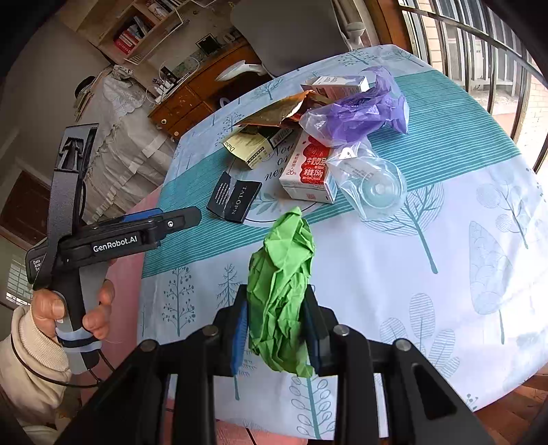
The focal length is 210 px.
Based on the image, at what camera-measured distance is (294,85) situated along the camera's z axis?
362 millimetres

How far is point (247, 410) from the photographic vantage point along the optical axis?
0.164 m

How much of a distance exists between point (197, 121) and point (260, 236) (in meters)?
1.196

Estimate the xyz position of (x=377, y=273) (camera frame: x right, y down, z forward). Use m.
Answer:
(0.090, 0.033, 0.165)

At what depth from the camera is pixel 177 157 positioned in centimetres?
47.8

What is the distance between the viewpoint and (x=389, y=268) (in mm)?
161

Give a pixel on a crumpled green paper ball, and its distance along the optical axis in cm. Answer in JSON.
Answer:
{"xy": [281, 291], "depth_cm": 9.1}

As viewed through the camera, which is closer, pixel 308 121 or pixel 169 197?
pixel 308 121

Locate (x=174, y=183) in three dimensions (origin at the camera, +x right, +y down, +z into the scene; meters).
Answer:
(-0.223, -0.116, 0.421)

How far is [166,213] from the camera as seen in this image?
15.4 centimetres

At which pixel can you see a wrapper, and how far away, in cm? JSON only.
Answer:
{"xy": [373, 185], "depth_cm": 15.1}

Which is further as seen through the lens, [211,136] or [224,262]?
[211,136]

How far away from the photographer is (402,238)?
165 mm

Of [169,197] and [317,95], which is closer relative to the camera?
[317,95]

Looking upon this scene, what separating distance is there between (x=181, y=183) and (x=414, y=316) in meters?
0.447

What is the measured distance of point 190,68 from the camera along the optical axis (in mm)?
1052

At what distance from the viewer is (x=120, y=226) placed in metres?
0.119

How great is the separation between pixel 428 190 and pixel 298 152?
0.142 meters

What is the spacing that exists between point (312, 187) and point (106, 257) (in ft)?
0.609
